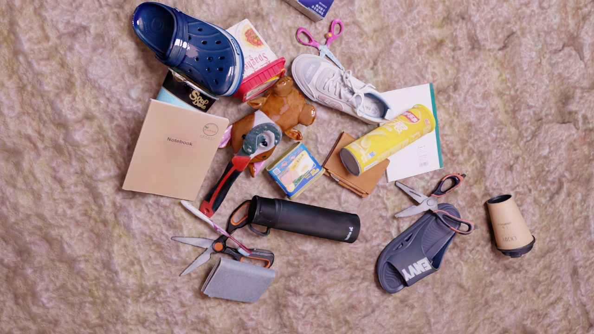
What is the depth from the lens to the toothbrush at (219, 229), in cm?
89.9
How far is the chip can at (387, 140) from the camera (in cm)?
92.8
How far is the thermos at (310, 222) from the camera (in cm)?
93.0
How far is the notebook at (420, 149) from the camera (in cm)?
99.8
